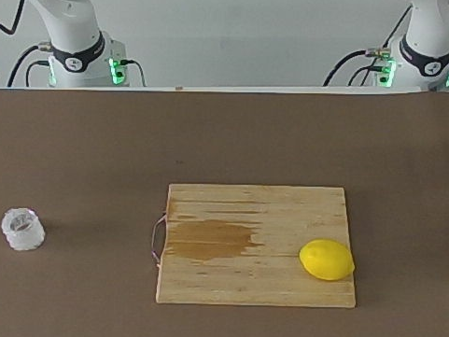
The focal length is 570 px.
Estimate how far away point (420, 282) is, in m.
0.985
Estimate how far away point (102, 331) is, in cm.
92.3
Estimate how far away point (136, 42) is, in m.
1.917
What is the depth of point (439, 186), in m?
1.104
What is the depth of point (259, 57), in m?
1.971
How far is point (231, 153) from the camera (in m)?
1.149
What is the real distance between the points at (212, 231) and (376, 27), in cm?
116.2
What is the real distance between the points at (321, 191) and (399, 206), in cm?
14.9
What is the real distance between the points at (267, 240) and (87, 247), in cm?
31.9
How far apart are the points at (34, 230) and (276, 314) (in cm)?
44.2
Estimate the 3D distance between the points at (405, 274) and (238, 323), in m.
0.303
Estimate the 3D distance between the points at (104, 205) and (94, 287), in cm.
16.9
